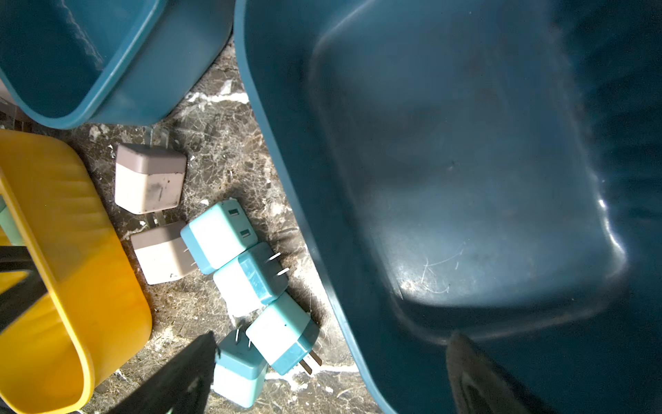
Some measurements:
Prompt: To grasp the light blue plug at column 219, row 235, what opening width is needed, in centimetres? Round it. Tell me briefly.
Response: The light blue plug at column 219, row 235 has a width of 5 centimeters.

